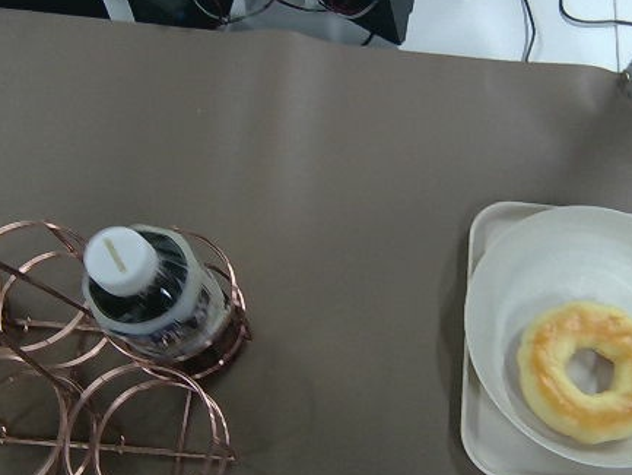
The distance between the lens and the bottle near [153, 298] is 341 millimetres.
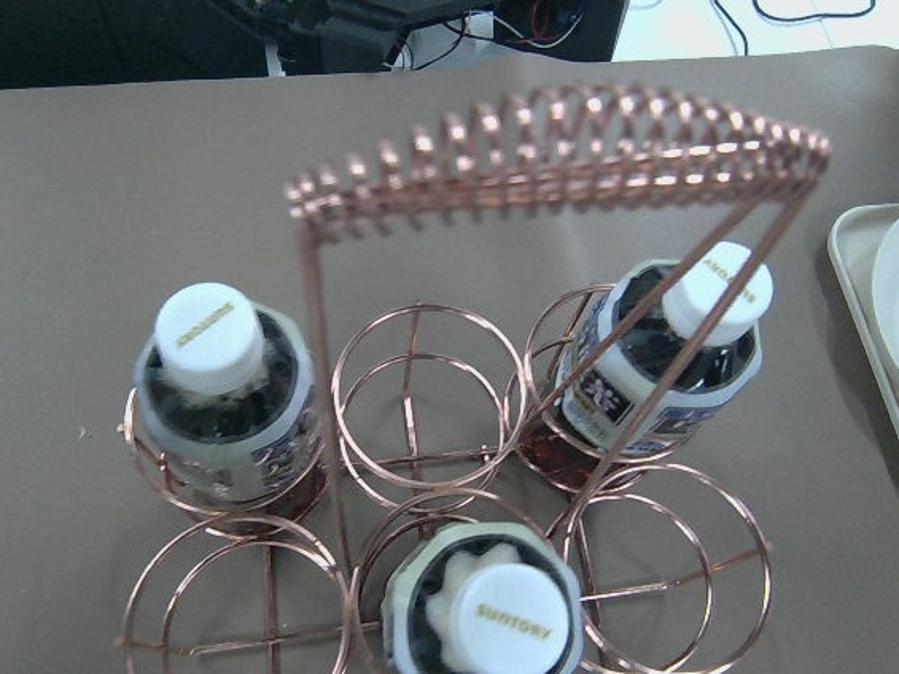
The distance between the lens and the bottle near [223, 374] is 226 millimetres.
